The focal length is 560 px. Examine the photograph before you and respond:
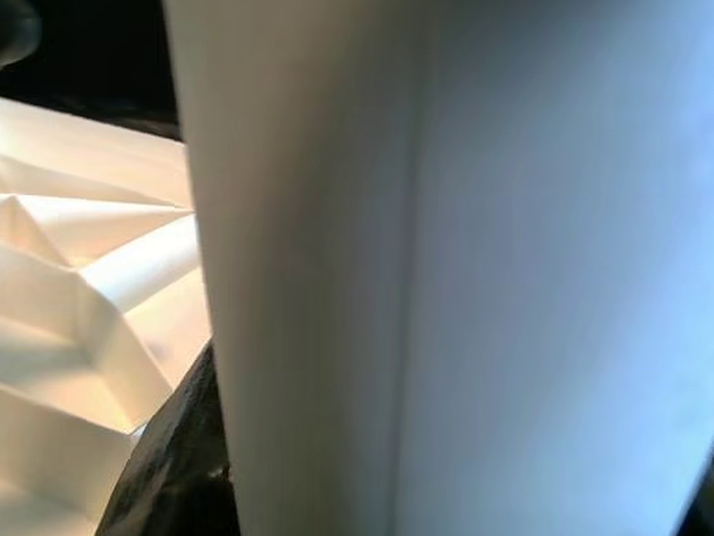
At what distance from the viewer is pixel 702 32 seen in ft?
0.133

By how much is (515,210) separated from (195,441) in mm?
44

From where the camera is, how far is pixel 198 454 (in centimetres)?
6.2

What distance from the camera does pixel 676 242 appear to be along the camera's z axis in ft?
0.152

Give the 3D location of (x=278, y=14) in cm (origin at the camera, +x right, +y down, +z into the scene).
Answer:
(-0.6, -1.9, 4.1)

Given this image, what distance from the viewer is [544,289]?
4.6 centimetres

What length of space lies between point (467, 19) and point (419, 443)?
37 mm

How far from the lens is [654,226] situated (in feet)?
0.148

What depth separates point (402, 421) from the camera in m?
0.052

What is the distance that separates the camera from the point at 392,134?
4.1cm

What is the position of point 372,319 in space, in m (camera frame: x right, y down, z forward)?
(0.001, 0.004, 0.048)

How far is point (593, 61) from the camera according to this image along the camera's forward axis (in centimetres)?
4.0

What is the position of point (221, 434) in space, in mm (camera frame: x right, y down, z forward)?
(-16, 19, 64)

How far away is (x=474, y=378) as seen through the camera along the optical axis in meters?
0.049

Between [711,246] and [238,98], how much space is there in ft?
0.137
